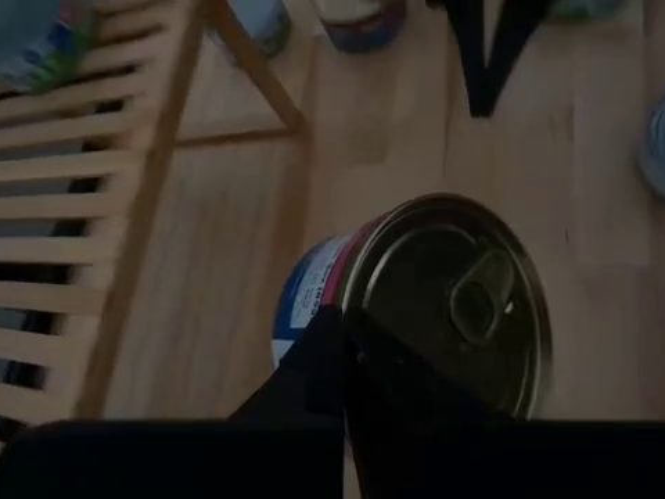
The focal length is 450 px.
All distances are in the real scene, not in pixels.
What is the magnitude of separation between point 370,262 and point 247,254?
0.952 ft

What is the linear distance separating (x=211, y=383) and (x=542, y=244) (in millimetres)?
273

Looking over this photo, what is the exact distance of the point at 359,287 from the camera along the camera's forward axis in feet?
0.384

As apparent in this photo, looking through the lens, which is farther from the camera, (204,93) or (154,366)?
(204,93)

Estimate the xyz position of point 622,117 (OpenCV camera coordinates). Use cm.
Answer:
(20.5, -9.4, 32.8)

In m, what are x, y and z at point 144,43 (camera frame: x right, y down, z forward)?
(-0.120, -0.132, 0.280)

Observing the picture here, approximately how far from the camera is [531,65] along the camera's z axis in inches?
14.46

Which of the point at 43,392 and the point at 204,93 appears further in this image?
the point at 204,93

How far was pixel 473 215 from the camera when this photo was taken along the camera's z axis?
0.142 meters

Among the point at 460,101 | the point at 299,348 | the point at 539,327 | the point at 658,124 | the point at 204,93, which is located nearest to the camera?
the point at 299,348

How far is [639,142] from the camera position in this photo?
1.044 ft

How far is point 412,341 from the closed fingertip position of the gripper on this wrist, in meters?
0.026

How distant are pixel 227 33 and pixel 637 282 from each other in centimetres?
31.4

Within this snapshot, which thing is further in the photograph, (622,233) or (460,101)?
(460,101)

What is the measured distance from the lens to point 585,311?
29.2 centimetres

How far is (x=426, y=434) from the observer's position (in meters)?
0.055

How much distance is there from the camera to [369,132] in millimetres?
399

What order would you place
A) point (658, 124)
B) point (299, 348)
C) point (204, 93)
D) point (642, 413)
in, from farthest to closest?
point (204, 93), point (658, 124), point (642, 413), point (299, 348)

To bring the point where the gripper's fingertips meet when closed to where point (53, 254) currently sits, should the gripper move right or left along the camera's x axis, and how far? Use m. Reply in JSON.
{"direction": "left", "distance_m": 0.159}

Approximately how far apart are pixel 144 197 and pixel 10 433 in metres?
0.132

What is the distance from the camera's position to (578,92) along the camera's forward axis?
34.6 cm

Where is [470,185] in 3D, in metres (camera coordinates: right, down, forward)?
(0.105, -0.049, 0.349)

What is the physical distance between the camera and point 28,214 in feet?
0.852

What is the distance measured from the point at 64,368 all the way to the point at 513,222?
0.967 feet

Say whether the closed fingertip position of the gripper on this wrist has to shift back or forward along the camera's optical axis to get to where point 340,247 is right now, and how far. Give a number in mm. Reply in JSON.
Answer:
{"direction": "forward", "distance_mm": 20}

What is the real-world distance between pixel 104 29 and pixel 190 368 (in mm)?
267

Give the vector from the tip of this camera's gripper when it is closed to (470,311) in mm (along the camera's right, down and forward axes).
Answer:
(38, -1, 28)
